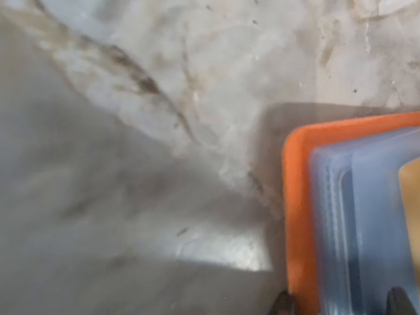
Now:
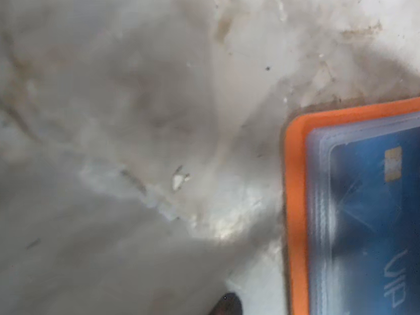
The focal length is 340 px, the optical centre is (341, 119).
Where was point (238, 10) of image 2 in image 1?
[337, 41]
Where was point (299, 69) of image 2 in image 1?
[377, 93]
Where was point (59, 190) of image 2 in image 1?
[204, 185]
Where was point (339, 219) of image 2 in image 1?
moved
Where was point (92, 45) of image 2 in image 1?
[238, 65]
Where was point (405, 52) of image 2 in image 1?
out of view
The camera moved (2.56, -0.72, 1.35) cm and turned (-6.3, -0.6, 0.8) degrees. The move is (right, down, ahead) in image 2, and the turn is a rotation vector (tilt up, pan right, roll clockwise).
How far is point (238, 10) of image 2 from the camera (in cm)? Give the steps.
Match in image 1: (337, 41)
Lens distortion: small, but non-square pixels can throw off triangulation
Depth by eye ≈ 8.7 cm
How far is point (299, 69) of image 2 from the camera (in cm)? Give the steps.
Match in image 1: (377, 93)
Lens distortion: small
Without the rotation = (377, 93) rotated by (6.3, 0.6, -0.8) degrees = (381, 54)
Shift in x = 381 - 299 = 82 px
Pixels from centre = 381 - 341 = 40 px
Depth = (focal length × move right - pixels from centre × move ahead) / shift = (340 × 2.56 - 40 × 1.35) / 82 = (870.4 - 54) / 82 = 816.4 / 82 = 10.0 cm
